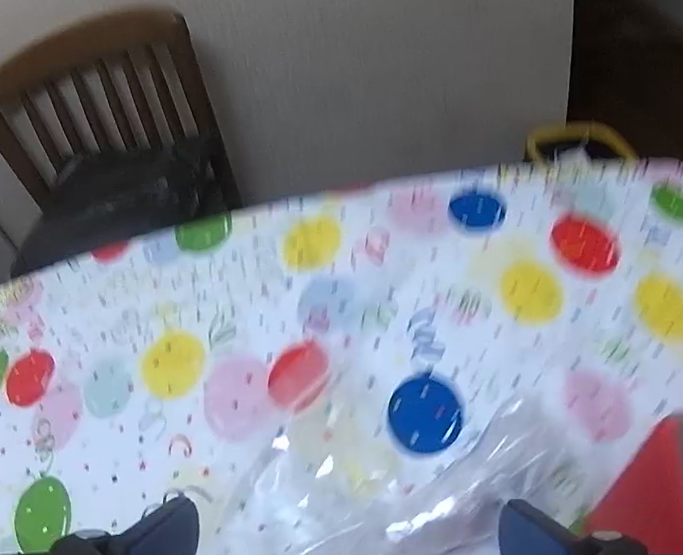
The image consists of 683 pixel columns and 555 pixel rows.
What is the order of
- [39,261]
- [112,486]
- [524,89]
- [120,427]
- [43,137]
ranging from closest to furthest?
[112,486]
[120,427]
[39,261]
[43,137]
[524,89]

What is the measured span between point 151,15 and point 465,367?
758 mm

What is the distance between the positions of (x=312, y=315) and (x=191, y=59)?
25.98 inches

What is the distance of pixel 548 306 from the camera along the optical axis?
0.294m

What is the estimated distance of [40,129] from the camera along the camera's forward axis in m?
0.915

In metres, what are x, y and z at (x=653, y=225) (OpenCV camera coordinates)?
(0.203, -0.042, 0.323)

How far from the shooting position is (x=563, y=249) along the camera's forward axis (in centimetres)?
31.9

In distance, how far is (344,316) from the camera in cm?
31.1

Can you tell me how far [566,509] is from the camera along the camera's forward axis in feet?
0.718

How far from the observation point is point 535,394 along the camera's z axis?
260mm

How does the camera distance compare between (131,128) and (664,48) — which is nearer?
(131,128)

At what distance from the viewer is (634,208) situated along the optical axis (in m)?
0.335

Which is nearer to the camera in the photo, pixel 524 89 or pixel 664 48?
pixel 524 89

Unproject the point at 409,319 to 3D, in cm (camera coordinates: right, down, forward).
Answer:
(3.8, 2.3, 30.3)

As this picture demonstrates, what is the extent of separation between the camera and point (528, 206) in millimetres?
348

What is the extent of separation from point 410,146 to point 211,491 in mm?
1005

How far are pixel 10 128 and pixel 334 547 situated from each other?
99.0 centimetres
